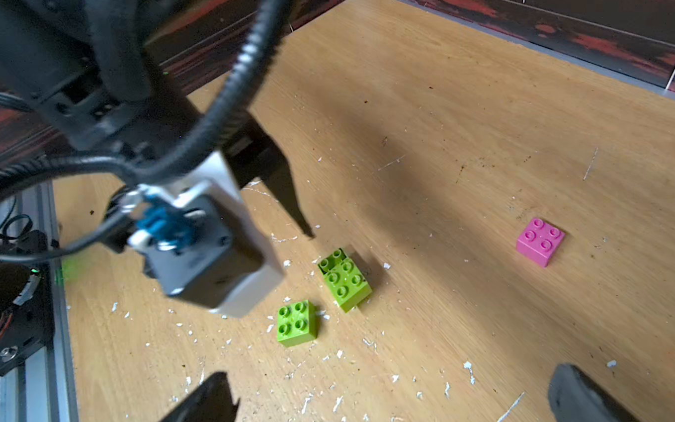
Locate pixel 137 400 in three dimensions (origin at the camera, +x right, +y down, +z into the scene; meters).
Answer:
(-0.188, 0.170, 0.362)

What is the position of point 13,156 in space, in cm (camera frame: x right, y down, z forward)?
(-57.8, -9.5, 69.2)

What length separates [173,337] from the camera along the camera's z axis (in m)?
0.388

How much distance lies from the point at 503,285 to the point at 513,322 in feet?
0.110

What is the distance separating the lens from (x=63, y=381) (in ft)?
1.327

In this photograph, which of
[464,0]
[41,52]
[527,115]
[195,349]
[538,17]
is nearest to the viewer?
[41,52]

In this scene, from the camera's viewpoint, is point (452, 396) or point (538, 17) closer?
point (452, 396)

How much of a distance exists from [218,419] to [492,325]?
0.841 ft

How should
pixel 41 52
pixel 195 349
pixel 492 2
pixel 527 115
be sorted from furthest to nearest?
pixel 492 2 → pixel 527 115 → pixel 195 349 → pixel 41 52

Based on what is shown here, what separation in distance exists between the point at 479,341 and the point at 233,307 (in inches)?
8.92

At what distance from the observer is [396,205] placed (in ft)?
1.281

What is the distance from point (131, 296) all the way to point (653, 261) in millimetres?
557

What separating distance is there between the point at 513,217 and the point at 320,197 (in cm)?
23.1

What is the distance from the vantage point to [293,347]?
33.7cm

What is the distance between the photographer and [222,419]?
0.103 m

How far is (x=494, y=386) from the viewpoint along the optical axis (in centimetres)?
26.1

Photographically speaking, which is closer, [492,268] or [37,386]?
[492,268]

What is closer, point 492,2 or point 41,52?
point 41,52

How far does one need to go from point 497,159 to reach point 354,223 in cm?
18.8

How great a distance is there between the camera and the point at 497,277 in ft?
1.006

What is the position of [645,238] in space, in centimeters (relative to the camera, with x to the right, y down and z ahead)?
(29.3, 2.5, 28.0)

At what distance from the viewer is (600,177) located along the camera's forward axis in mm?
327

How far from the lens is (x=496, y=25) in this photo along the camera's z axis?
535 millimetres
